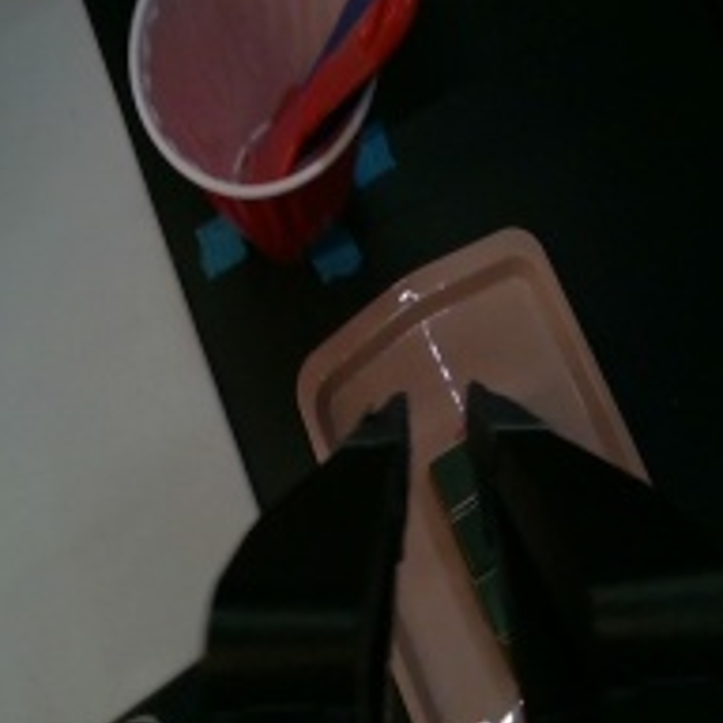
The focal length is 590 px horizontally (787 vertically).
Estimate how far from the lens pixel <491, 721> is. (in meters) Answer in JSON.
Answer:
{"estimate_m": 0.288}
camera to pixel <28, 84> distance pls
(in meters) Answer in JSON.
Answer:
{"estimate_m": 0.339}
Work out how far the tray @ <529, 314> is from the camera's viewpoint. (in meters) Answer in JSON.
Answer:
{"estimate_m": 0.317}
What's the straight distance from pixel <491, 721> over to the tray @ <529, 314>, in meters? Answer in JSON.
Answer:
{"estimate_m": 0.158}
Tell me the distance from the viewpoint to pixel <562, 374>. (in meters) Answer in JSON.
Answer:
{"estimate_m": 0.313}
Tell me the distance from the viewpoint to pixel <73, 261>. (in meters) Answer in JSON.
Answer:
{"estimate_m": 0.322}
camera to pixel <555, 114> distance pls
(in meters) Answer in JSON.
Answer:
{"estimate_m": 0.335}
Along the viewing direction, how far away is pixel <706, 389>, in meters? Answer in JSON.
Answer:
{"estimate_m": 0.312}
